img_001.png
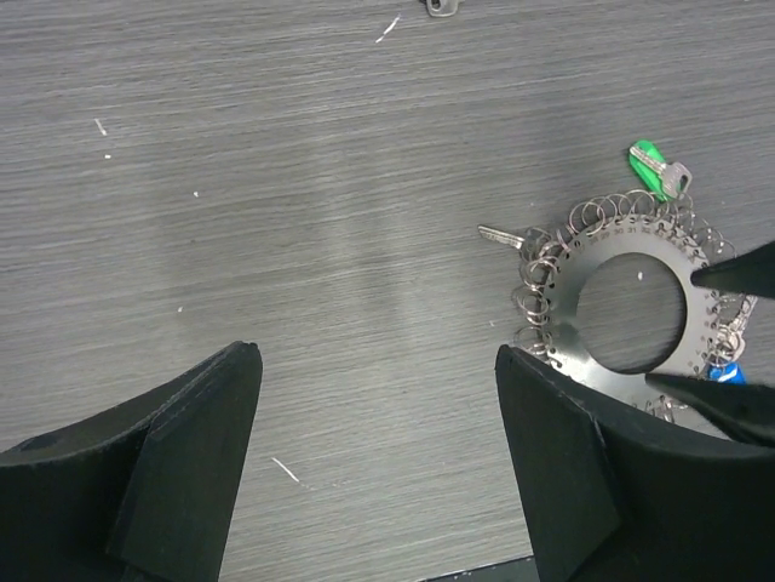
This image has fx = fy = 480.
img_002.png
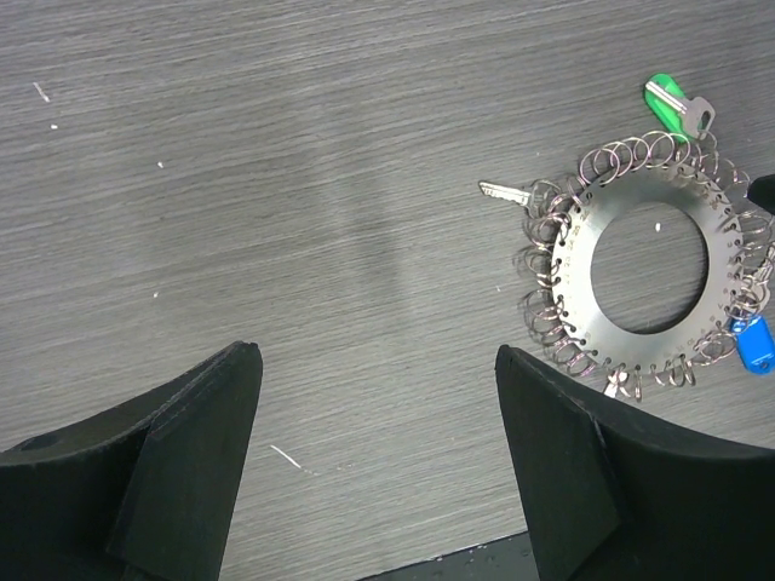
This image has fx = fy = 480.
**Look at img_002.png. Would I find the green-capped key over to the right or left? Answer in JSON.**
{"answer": "right"}

